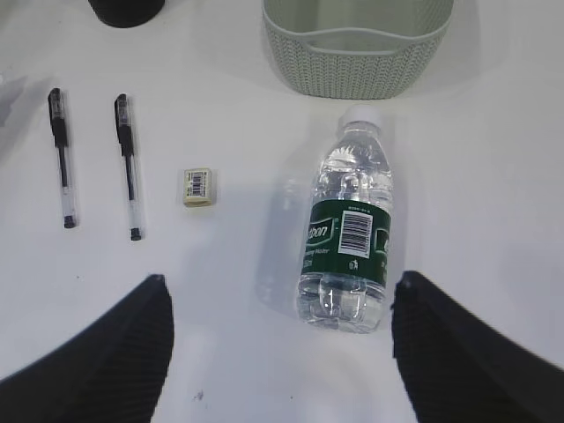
so where's the bottle relative to the camera? x, y, z please, in centimetres, axes x right, y down, z forward.
Answer: (3.8, 6.0, 28.3)
